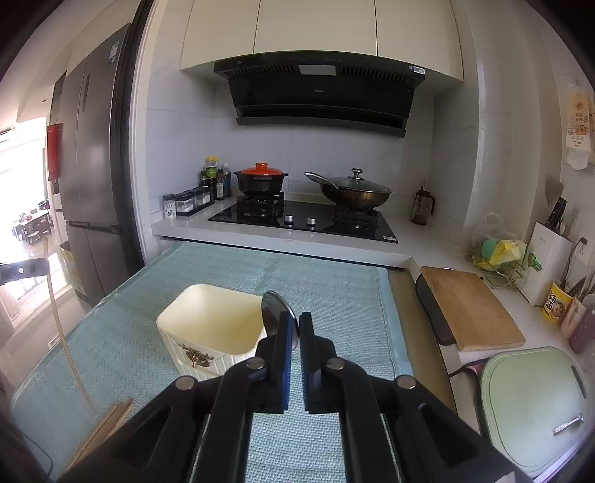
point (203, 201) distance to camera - 1066 mm
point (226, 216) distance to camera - 935 mm
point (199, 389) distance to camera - 65 mm
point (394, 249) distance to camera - 728 mm
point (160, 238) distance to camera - 882 mm
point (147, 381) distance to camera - 303 mm
